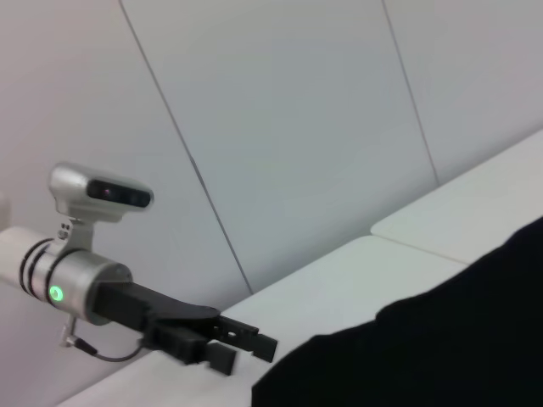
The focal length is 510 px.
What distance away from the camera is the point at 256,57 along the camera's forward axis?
30.42 inches

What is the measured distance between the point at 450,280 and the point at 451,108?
0.41 meters

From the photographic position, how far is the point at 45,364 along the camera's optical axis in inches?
29.25

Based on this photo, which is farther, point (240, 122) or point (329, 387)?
point (240, 122)

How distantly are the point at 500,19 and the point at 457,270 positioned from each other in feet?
1.67

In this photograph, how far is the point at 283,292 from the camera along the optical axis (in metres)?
0.75

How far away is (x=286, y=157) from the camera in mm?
819

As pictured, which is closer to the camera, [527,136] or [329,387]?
[329,387]

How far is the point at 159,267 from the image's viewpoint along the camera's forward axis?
786mm

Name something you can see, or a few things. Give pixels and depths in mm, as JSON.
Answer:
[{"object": "pale panelled wall", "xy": [296, 127], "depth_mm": 814}]

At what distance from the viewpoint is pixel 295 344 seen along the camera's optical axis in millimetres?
603

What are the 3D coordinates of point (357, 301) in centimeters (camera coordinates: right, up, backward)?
(10.0, -12.0, -64.1)

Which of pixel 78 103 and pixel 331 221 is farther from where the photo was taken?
pixel 331 221

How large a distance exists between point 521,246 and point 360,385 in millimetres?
268

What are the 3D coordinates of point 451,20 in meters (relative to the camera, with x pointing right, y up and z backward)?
(0.290, 0.306, -0.863)

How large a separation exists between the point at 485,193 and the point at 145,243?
0.52 metres

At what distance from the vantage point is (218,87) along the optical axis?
0.76 metres

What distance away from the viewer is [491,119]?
0.93m
